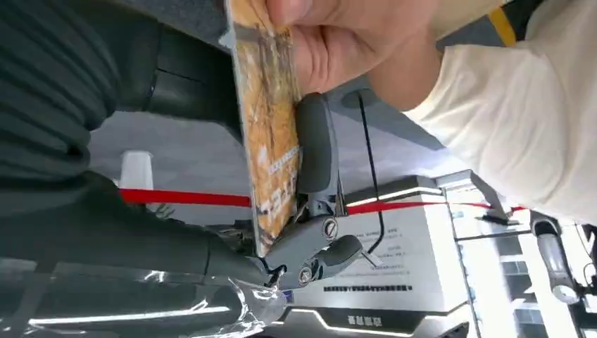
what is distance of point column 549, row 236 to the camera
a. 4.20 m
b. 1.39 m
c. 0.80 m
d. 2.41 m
b.
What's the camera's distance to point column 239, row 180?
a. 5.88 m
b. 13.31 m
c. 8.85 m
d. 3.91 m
d.
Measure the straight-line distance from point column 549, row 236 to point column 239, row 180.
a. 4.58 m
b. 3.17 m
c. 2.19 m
b.
